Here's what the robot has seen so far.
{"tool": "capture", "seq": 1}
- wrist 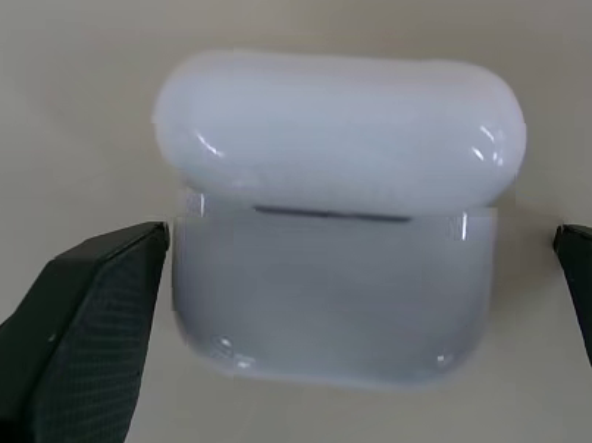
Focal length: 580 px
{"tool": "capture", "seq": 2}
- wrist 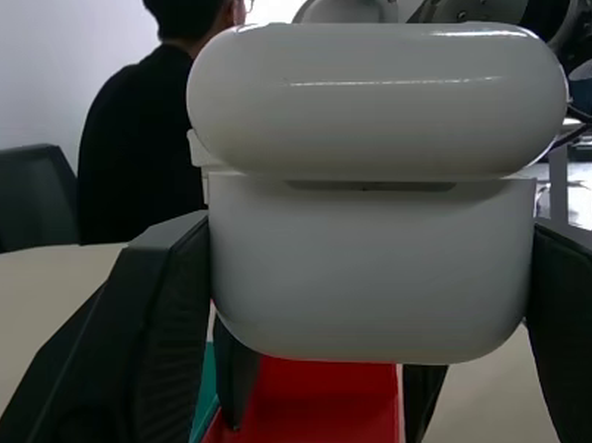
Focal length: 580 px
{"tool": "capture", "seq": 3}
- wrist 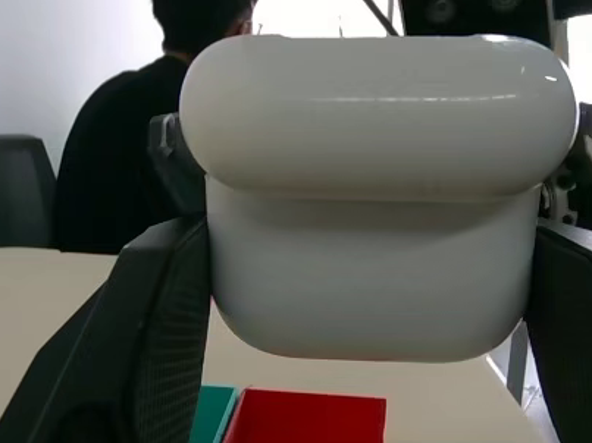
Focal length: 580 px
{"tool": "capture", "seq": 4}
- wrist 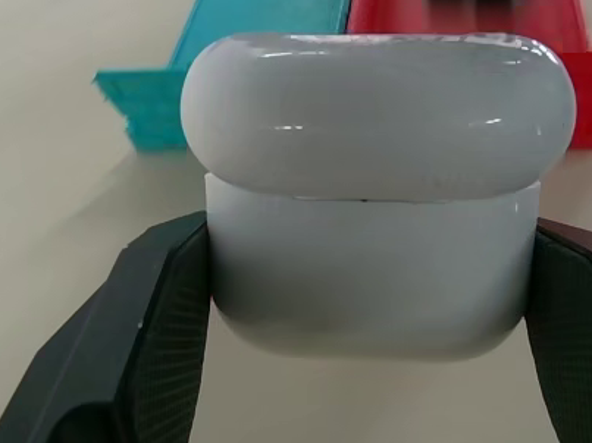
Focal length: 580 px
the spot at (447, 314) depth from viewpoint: 8cm.
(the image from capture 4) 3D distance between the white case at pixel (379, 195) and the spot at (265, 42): 3cm.
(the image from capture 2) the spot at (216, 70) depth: 8cm.
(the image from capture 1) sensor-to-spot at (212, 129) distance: 7cm.
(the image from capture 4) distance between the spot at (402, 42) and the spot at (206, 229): 4cm.
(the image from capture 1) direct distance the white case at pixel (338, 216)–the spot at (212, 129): 2cm.
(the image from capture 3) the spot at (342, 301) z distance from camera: 9cm.
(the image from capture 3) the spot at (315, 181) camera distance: 8cm.
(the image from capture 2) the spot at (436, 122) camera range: 8cm.
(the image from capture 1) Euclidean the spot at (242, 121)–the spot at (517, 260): 6cm.
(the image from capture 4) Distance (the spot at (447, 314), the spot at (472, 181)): 2cm.
